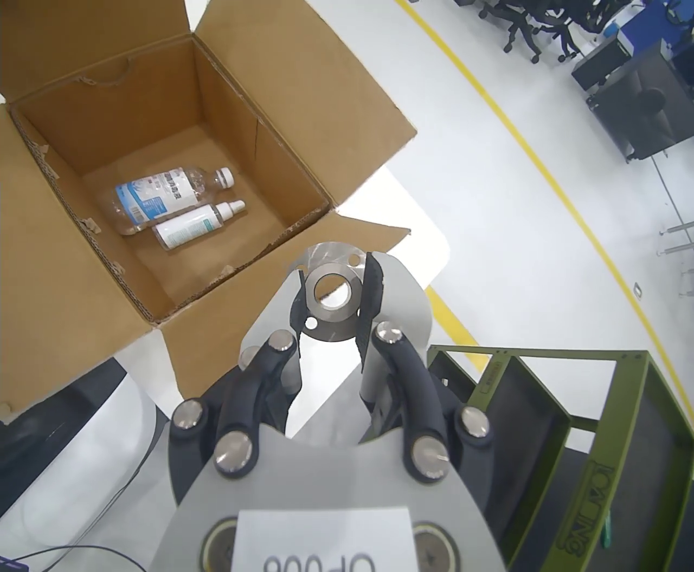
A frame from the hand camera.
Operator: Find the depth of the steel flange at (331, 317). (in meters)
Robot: Its depth is about 0.130 meters.
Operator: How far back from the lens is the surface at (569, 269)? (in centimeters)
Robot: Close to 163.9 centimeters.
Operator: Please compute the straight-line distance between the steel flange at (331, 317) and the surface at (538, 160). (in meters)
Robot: approx 2.381 meters
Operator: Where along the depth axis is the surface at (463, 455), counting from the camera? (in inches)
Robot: Looks like 2.4 inches.
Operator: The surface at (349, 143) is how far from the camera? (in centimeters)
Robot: It's 30.0 centimeters away.
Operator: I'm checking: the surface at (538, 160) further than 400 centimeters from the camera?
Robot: No
